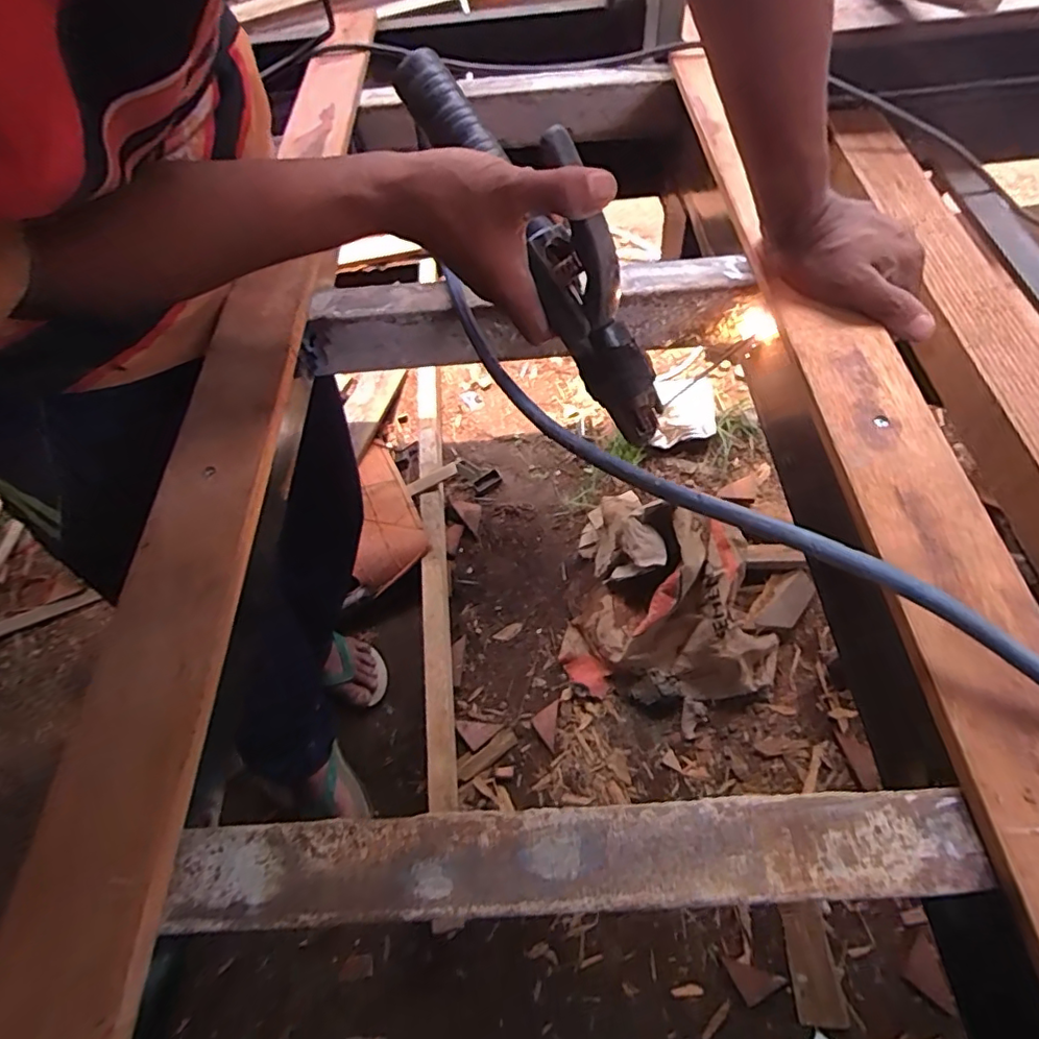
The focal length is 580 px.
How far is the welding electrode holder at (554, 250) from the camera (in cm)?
36.7
